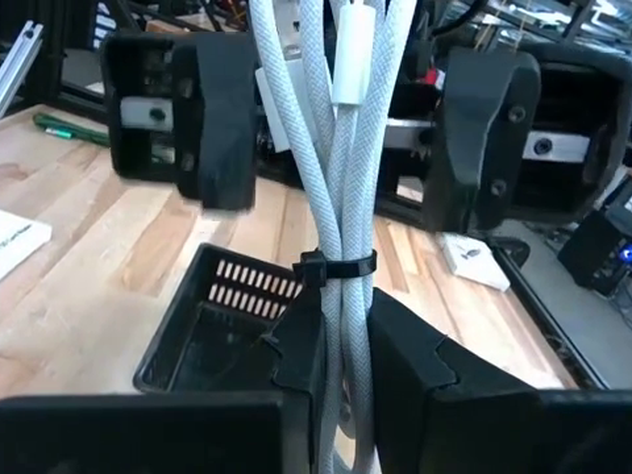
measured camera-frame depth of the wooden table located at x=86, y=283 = 34 cm
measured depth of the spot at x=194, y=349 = 32 cm
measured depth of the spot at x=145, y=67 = 16 cm
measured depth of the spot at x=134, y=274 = 37 cm
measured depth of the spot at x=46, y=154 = 49 cm
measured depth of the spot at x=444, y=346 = 7 cm
